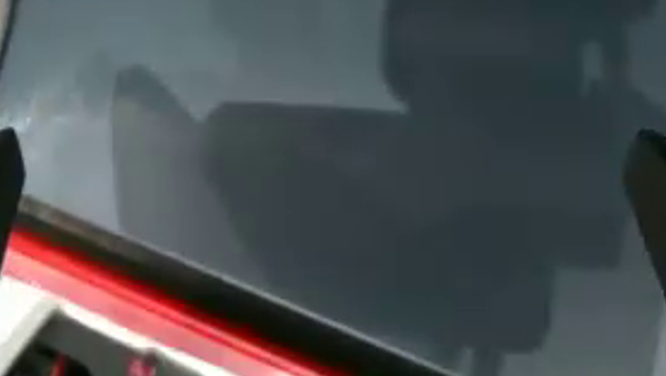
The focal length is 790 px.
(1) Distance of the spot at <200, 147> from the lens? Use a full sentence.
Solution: The photo places the spot at <200, 147> at a depth of 6.6 in.
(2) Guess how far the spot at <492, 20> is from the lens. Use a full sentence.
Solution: Measured from the camera, the spot at <492, 20> is 6.4 in away.
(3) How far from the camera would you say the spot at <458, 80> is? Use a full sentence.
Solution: From the viewpoint of this photo, the spot at <458, 80> is 6.4 in away.
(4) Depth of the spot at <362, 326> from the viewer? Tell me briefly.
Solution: The depth of the spot at <362, 326> is 6.6 in.
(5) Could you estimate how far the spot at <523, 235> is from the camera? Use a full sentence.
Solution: Measured from the camera, the spot at <523, 235> is 6.5 in away.
